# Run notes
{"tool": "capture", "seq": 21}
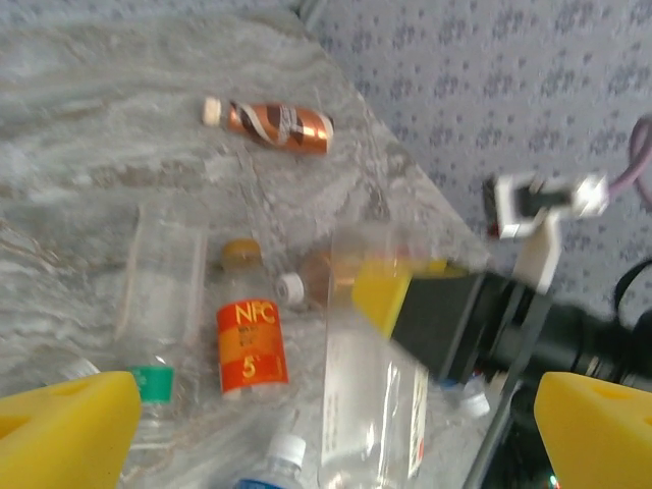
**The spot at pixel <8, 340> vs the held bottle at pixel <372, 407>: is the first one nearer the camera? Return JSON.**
{"answer": false}

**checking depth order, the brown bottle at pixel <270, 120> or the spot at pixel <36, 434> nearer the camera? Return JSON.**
{"answer": "spot at pixel <36, 434>"}

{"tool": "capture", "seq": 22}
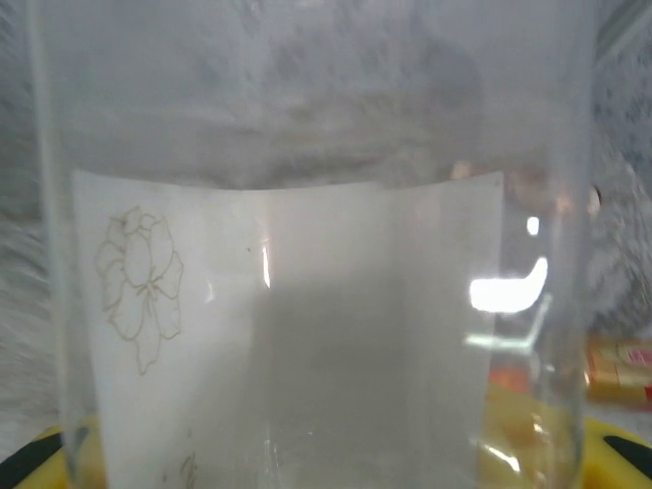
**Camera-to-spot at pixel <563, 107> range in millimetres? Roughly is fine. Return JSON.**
{"answer_mm": 639}

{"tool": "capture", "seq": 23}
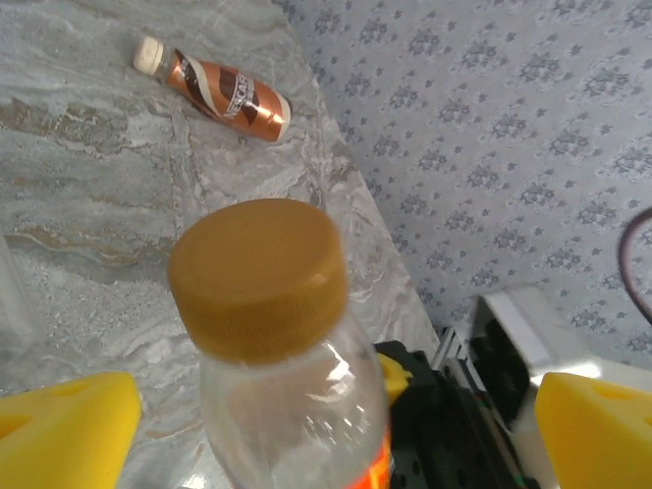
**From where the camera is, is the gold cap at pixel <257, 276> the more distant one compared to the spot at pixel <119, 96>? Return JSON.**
{"answer": false}

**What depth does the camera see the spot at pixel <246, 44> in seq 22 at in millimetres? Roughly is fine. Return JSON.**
{"answer_mm": 461}

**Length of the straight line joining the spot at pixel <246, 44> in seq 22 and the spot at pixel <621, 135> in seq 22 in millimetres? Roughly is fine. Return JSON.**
{"answer_mm": 647}

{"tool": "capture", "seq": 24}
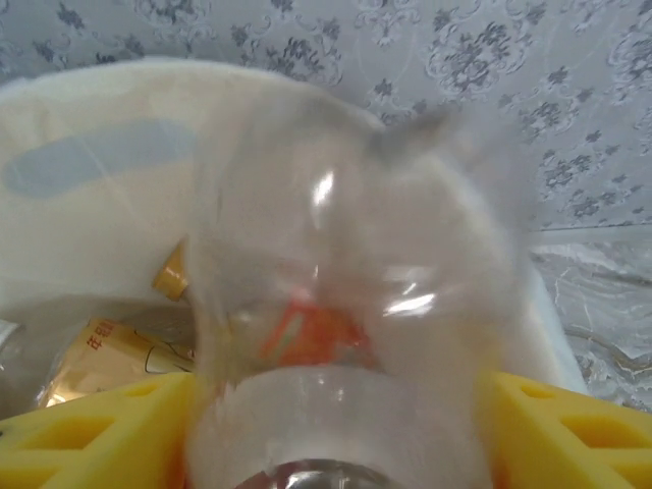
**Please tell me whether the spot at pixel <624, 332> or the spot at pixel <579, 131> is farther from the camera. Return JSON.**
{"answer": "spot at pixel <624, 332>"}

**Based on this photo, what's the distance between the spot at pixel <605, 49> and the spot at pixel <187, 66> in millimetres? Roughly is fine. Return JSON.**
{"answer_mm": 251}

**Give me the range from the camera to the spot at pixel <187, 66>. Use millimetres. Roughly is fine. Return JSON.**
{"answer_mm": 157}

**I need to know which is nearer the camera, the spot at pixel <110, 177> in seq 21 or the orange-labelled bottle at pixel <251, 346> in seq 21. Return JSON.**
{"answer": "orange-labelled bottle at pixel <251, 346> in seq 21"}

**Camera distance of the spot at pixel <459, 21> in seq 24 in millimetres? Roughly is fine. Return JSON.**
{"answer_mm": 226}

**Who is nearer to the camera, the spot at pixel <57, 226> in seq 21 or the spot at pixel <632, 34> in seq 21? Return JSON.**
{"answer": "spot at pixel <57, 226> in seq 21"}

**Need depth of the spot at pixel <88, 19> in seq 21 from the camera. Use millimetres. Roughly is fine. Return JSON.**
{"answer_mm": 482}

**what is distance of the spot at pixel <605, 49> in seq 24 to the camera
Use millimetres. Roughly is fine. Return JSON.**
{"answer_mm": 247}

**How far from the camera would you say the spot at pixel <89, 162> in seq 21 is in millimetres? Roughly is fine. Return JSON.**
{"answer_mm": 398}

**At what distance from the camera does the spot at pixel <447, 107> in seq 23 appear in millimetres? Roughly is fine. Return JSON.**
{"answer_mm": 637}

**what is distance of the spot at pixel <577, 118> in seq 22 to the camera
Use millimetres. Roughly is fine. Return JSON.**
{"answer_mm": 643}

